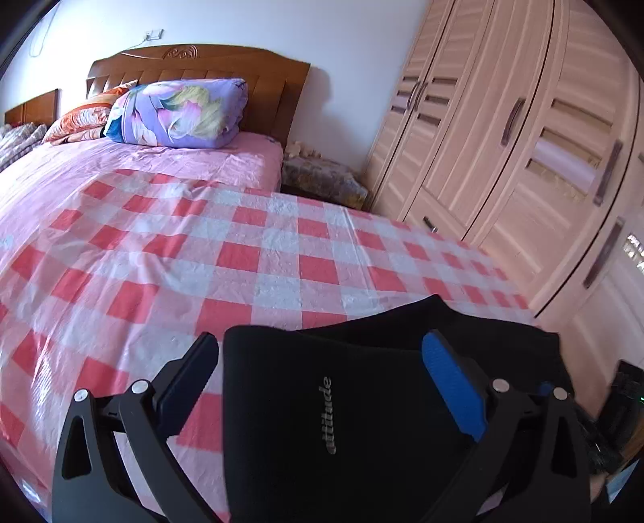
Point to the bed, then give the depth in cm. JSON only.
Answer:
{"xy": [257, 258], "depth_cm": 33.5}

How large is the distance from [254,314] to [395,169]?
1306 mm

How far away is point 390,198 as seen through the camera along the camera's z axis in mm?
1330

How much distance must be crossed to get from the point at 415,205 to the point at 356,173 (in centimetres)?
76.6

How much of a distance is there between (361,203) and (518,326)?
4.086 ft

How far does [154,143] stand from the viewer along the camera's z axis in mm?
830

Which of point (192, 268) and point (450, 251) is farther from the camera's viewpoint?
point (450, 251)

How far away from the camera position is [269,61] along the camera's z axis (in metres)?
1.131

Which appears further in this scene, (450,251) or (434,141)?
(434,141)

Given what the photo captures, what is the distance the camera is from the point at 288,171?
1358 millimetres

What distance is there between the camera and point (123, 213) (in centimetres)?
32.2

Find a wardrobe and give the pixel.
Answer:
[523,141]

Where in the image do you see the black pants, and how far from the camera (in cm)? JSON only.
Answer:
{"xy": [362, 406], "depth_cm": 19.0}

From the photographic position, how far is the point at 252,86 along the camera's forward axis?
1.181m

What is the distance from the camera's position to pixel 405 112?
48.26 inches

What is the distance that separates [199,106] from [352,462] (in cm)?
119.7

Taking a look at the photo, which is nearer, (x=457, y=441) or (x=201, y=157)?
(x=457, y=441)

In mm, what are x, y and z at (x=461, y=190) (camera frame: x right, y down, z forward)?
(537, -288, 808)

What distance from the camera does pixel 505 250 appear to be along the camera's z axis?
0.602m

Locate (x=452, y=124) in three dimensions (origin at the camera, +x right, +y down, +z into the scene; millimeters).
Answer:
(582, -621, 849)
